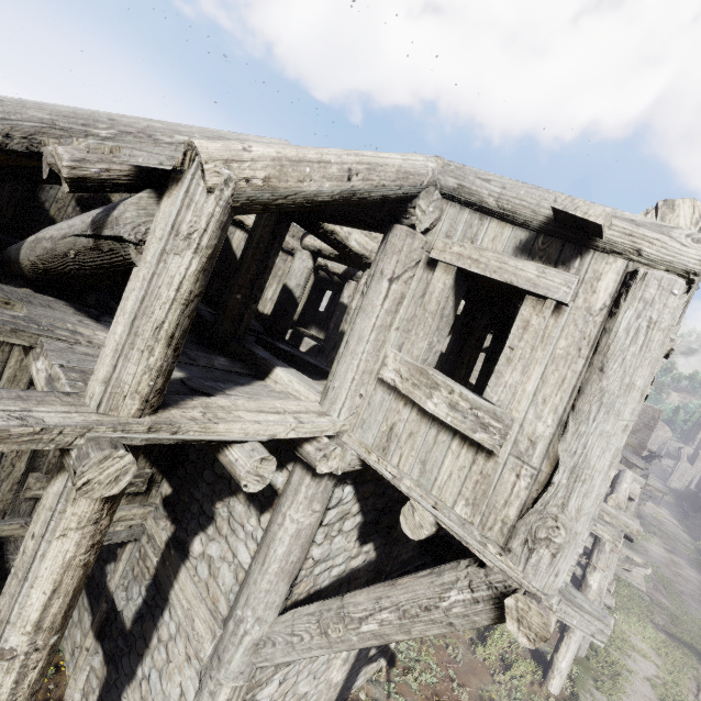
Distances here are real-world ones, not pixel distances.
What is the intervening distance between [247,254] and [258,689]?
569cm

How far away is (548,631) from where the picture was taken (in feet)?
7.47

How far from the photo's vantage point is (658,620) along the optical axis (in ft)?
48.7

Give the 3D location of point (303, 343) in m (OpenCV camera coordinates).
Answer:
(-1.47, -0.23, 11.05)

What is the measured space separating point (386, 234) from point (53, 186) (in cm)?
705

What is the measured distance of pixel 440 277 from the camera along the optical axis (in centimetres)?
346

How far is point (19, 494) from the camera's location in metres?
4.16

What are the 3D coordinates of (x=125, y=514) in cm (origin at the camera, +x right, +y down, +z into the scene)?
(-326, 238, 511)

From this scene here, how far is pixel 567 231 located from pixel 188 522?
5630 millimetres

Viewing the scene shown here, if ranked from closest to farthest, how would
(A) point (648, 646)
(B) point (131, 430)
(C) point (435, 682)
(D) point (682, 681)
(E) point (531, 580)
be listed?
(B) point (131, 430), (E) point (531, 580), (C) point (435, 682), (D) point (682, 681), (A) point (648, 646)

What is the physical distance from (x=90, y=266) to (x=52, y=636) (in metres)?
2.51

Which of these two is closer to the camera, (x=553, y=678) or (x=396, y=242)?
(x=396, y=242)

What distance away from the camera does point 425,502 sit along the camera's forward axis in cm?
306

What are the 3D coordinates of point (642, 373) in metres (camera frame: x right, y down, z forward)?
(2.01, 0.15, 2.42)

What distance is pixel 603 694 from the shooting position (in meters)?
9.35

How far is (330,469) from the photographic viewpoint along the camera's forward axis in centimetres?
354

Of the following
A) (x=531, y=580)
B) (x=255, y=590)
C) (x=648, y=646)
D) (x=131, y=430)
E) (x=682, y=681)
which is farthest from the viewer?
(x=648, y=646)

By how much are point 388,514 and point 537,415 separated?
11.3ft

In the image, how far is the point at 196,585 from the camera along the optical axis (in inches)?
175

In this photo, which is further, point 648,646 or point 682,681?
point 648,646

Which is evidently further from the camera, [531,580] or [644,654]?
[644,654]

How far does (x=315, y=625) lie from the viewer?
349 centimetres

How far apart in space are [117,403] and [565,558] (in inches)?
124
